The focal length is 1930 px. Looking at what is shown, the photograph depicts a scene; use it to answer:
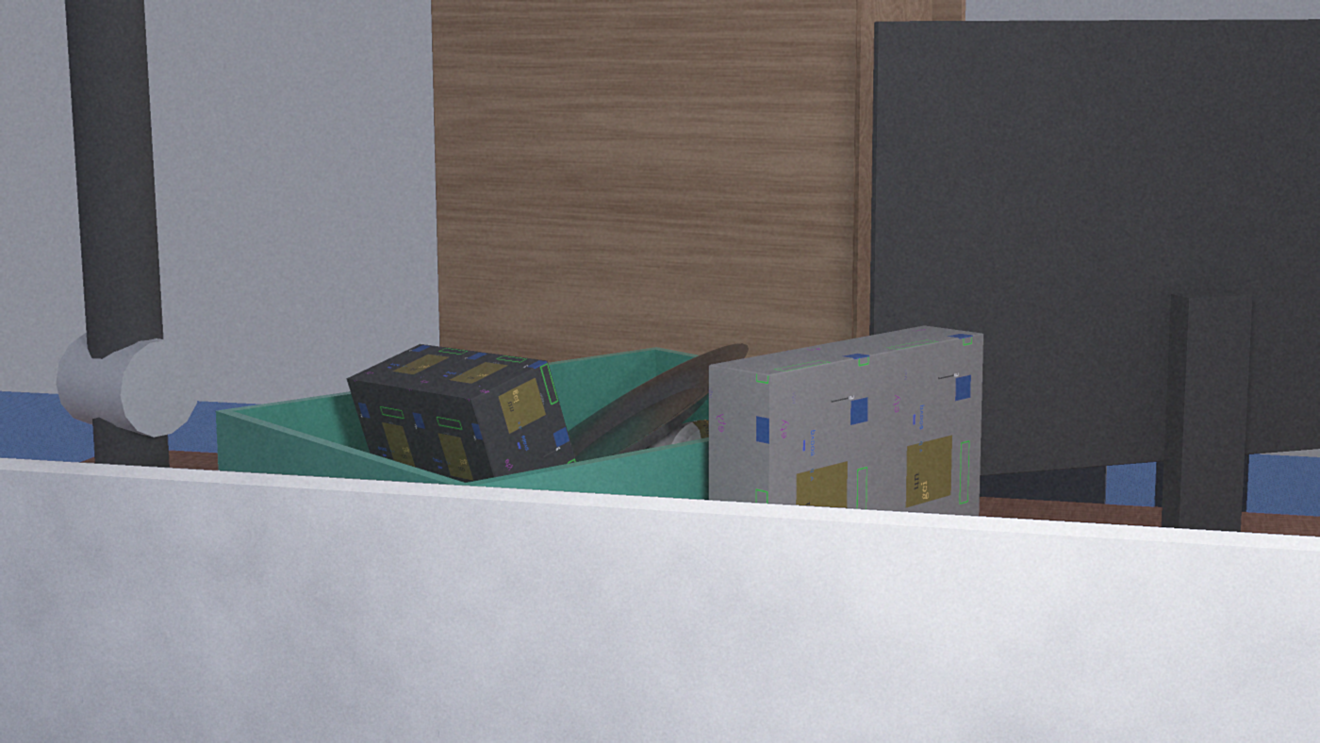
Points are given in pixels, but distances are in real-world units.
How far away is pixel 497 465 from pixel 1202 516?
1.908ft

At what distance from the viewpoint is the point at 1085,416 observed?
57.94 inches

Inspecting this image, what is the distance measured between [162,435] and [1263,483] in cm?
424.0

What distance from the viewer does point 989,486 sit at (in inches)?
106.42

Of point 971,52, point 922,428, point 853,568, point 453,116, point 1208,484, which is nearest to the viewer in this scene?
point 853,568

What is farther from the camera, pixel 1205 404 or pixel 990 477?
pixel 990 477

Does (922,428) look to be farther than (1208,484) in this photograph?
No

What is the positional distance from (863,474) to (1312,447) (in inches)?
19.45

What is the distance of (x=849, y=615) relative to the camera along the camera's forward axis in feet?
2.486

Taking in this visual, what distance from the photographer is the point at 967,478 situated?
4.320 feet

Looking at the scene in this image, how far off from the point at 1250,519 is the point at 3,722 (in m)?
1.361

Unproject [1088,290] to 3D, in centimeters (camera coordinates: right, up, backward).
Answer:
(32.3, 6.1, -145.4)

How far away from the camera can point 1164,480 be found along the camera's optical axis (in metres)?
1.497

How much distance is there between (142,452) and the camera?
157.2cm

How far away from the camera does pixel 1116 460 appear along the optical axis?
1.486 m

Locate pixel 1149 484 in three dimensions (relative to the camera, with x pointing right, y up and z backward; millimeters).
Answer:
(1336, -307, -5264)

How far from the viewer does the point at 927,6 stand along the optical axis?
176.9 cm
